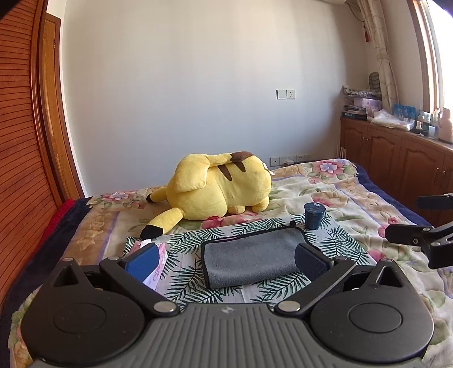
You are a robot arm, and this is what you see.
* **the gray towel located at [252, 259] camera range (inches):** 19
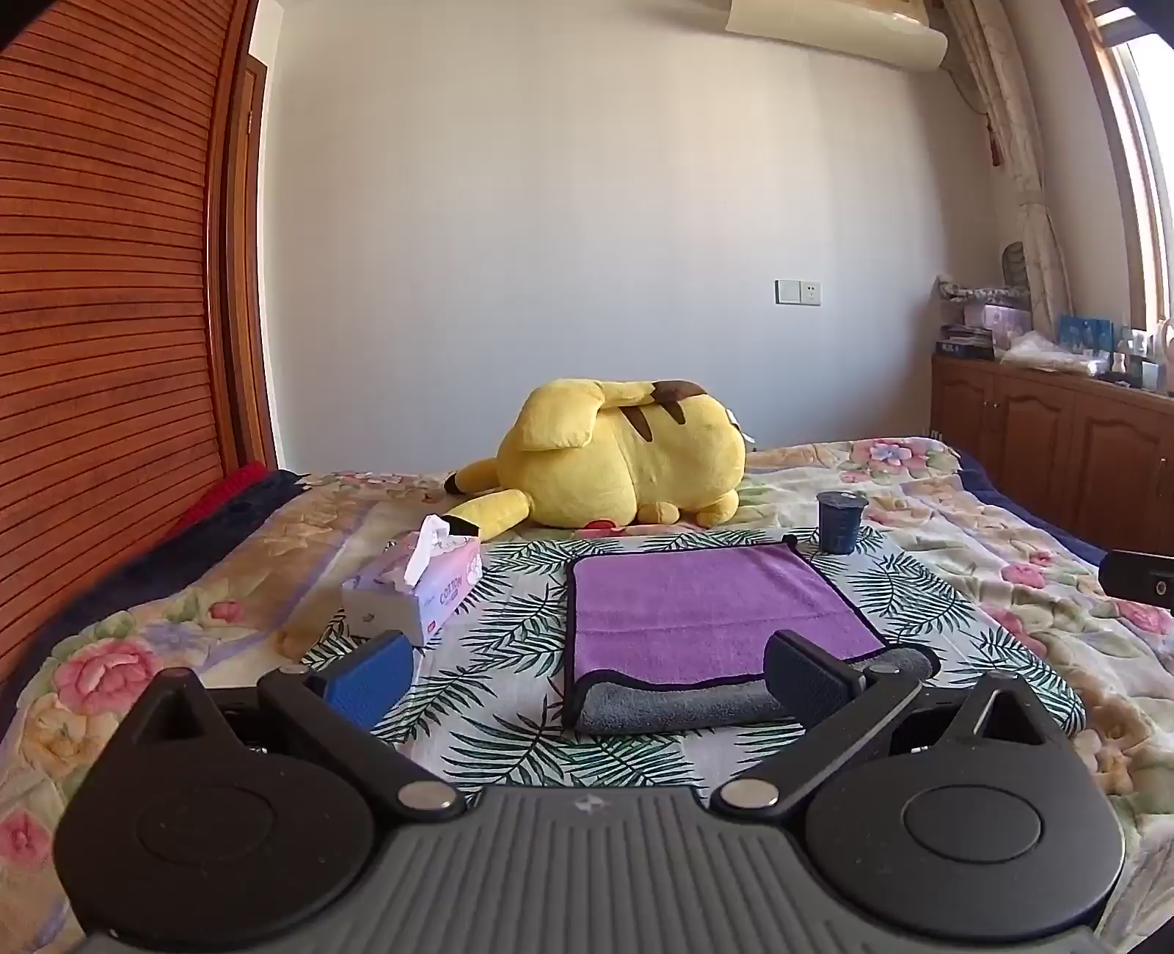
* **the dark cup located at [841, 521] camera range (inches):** 24
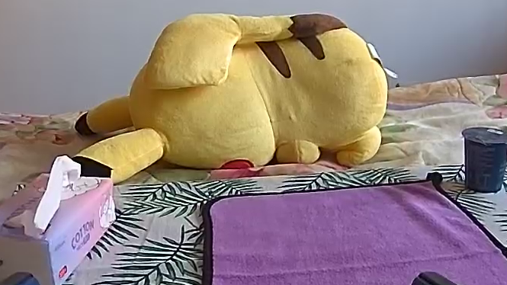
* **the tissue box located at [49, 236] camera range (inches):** 18
